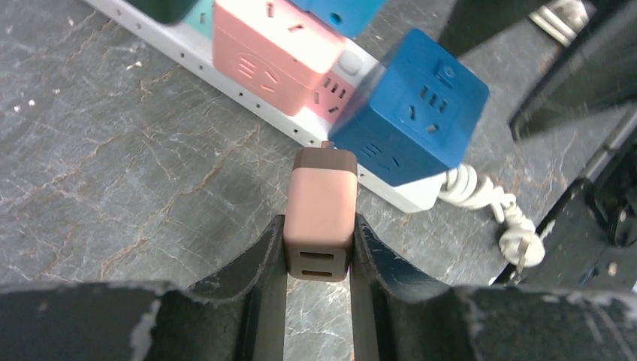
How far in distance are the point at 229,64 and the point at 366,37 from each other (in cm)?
14.0

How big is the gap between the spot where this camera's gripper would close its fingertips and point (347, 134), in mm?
61

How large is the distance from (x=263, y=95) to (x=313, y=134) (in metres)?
0.04

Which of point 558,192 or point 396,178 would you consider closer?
point 396,178

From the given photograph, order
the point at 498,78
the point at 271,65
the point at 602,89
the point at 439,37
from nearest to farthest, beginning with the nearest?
the point at 602,89, the point at 271,65, the point at 439,37, the point at 498,78

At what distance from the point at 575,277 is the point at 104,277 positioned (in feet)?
1.25

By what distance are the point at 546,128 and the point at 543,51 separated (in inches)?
11.46

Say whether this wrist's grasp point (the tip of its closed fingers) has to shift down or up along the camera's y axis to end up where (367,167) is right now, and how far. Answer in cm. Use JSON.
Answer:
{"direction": "up", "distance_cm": 2.8}

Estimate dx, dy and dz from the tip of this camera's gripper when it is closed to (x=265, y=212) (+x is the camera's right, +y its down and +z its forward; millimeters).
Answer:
(-37, 2, 67)

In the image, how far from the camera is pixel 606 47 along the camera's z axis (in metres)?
0.11

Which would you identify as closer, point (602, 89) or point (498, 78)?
point (602, 89)

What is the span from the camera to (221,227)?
0.20 meters

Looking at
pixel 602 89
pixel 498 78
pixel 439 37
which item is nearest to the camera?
pixel 602 89

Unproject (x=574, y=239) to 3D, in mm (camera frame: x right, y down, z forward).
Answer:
(244, 56, 313)

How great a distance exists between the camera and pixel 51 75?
18.8cm

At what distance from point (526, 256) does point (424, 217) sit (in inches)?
3.50

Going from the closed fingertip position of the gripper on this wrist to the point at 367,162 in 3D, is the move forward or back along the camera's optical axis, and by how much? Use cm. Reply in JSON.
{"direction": "forward", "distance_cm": 5.5}

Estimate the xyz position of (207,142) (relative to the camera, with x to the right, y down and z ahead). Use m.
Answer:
(-0.076, -0.025, 0.212)

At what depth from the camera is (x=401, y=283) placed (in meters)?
0.08

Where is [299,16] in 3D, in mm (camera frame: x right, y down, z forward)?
(-11, -76, 149)

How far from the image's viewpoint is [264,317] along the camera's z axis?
77mm

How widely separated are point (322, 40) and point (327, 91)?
0.06m

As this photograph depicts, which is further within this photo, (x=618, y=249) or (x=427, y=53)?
(x=618, y=249)

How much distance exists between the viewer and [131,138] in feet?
0.65

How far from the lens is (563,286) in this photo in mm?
298

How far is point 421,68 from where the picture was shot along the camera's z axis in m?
0.17

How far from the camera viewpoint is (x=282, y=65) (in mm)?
155
